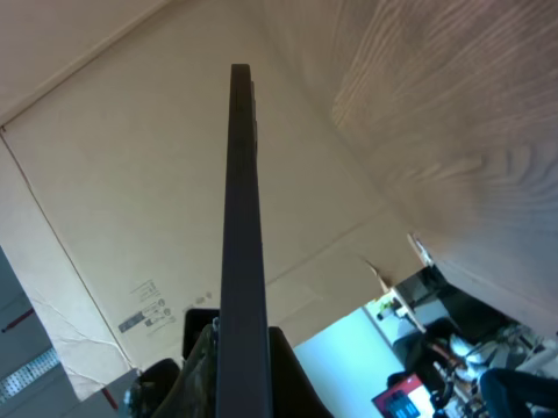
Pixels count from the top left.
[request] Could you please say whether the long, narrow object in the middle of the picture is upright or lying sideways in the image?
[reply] Upright in the image.
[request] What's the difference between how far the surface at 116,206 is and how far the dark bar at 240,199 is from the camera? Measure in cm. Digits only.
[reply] 72.5
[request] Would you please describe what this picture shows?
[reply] A tilted close-up view shows a long dark object held upright in front of a large piece of cardboard, with a wood-grained surface to the right and a cluttered room in the background.
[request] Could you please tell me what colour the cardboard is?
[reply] The cardboard is light brown.
